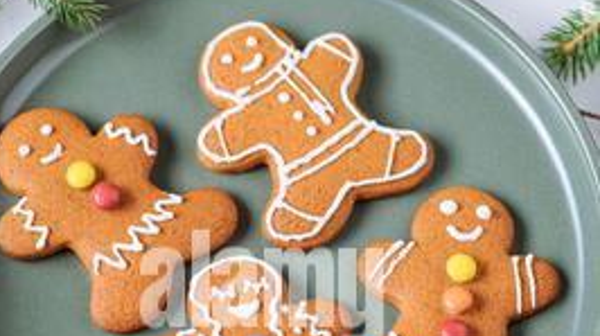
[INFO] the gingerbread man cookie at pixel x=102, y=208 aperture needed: 0.080 meters
